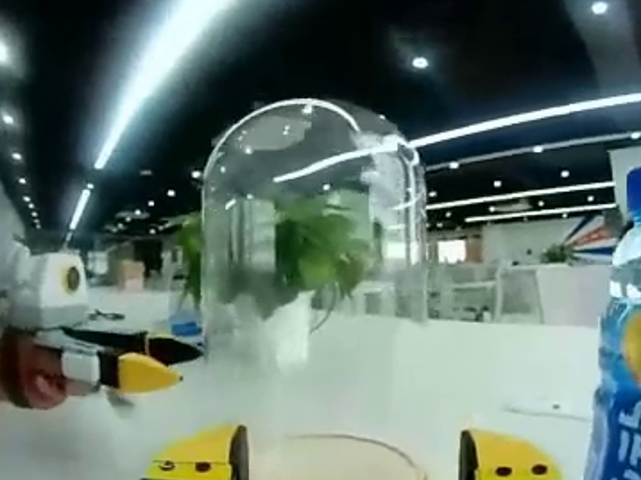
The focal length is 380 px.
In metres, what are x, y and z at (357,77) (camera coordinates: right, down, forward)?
(0.306, -1.452, 3.163)

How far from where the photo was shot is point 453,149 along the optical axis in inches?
169.51

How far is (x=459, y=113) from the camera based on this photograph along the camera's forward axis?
351.4 cm

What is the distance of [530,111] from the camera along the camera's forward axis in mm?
3221

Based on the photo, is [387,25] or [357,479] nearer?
[357,479]

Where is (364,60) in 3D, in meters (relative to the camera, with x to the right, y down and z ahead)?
(0.340, -1.507, 2.899)

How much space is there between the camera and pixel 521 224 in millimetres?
4643

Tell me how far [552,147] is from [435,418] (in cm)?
459.0

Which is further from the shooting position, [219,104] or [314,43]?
[219,104]

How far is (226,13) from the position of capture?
2.365 meters

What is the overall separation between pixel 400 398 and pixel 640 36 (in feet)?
10.886

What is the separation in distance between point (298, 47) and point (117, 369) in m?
3.036

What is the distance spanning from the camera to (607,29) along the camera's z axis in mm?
1931

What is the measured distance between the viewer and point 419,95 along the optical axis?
3304 millimetres

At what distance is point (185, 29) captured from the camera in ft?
8.065

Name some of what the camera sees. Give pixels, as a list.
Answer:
- clear glass dome cover (314, 212)

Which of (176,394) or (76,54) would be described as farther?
(76,54)

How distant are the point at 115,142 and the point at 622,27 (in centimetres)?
517.8
